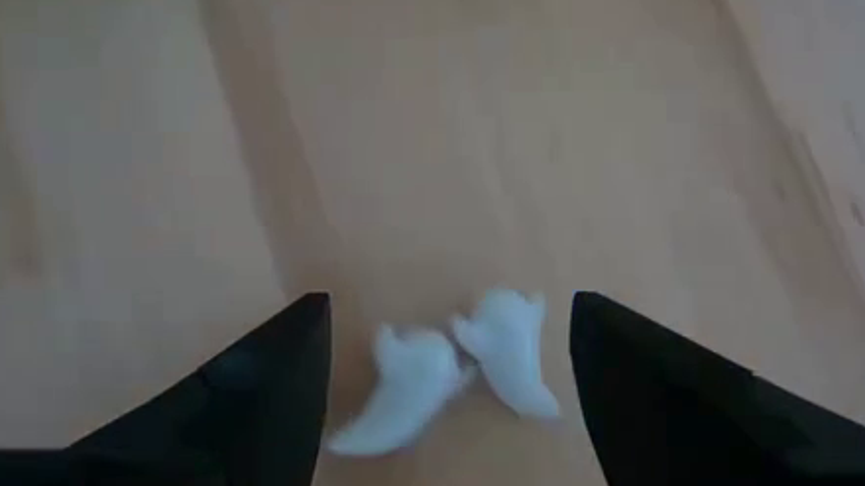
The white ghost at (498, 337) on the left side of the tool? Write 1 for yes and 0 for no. 0
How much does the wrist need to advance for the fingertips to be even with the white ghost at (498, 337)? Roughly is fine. That'd be 0.03 metres.
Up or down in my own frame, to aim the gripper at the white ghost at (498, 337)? The gripper should go down.
